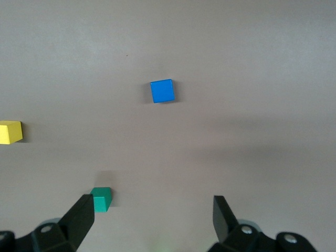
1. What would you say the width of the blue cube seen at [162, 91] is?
5.5 cm
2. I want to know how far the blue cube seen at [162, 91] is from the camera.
47.3 cm
